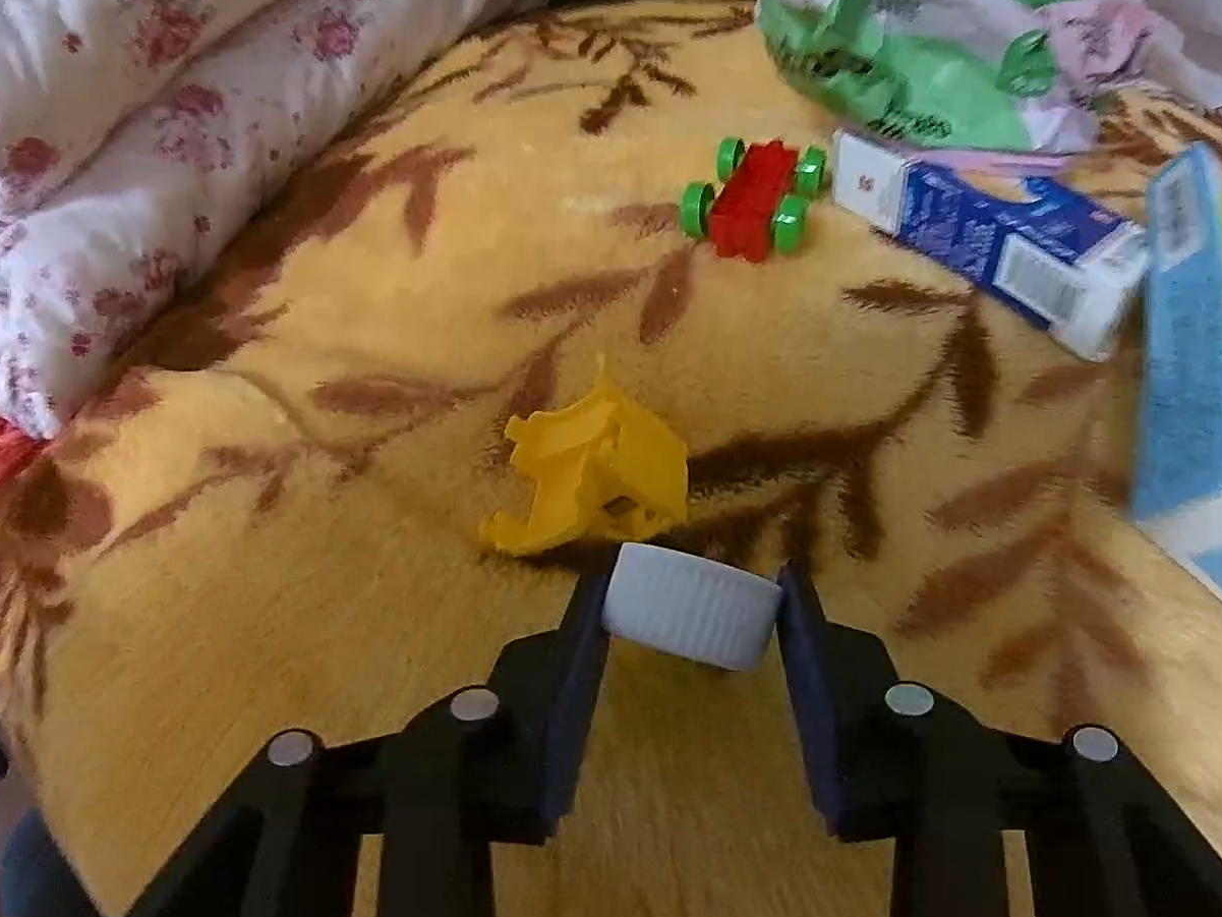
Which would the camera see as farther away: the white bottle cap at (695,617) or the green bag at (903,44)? the green bag
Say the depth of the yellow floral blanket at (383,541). approx. 14.6 centimeters
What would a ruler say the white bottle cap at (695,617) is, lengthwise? approx. 3.0 centimeters
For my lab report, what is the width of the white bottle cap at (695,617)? approx. 1.7 centimeters
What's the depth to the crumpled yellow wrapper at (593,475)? approx. 14.1 centimeters
